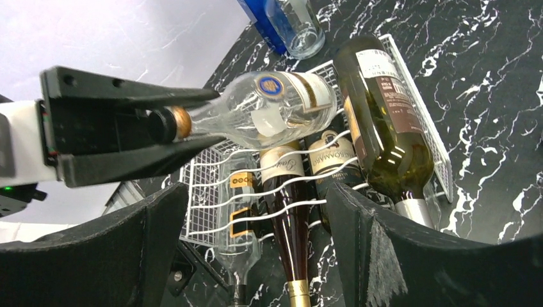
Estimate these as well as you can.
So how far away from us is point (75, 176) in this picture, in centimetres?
19.1 centimetres
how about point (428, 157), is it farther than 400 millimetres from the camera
no
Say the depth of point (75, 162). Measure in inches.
7.6 inches
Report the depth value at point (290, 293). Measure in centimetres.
39.7 centimetres
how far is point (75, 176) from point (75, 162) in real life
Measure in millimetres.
10 millimetres
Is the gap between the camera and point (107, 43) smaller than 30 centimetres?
no
